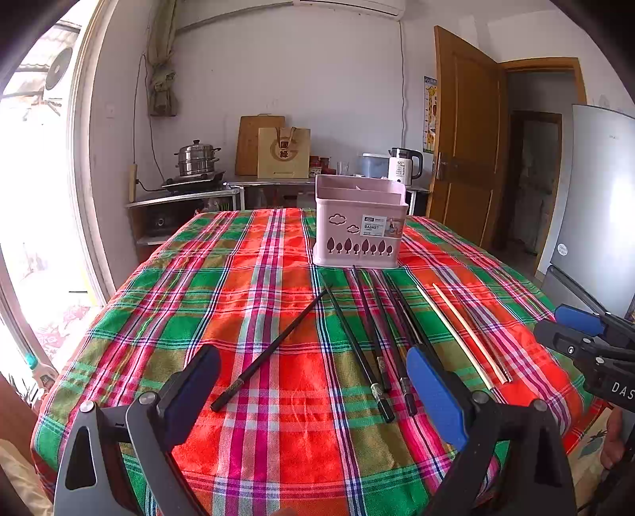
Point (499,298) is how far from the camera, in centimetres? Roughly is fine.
Around 32 centimeters.
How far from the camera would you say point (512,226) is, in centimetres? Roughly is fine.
260 centimeters or so.
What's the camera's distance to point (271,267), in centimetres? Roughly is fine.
Depth: 38 centimeters.
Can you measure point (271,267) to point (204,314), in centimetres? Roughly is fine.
14 centimeters or so.
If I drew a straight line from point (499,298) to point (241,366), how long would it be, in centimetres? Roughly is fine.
My estimate is 40 centimeters.
